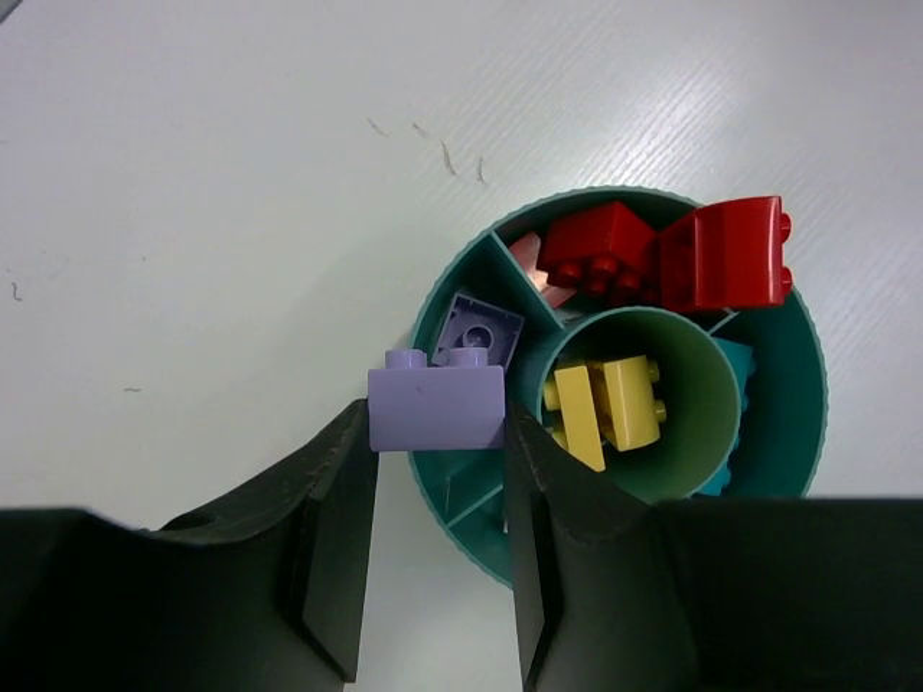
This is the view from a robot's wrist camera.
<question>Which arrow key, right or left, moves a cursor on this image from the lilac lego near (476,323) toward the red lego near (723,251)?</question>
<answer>Right.</answer>
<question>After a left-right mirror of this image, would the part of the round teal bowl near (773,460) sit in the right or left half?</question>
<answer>Left.</answer>
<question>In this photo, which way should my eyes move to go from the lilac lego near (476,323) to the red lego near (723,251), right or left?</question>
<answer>Right.</answer>
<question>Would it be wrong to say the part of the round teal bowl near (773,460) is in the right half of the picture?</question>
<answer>No.</answer>
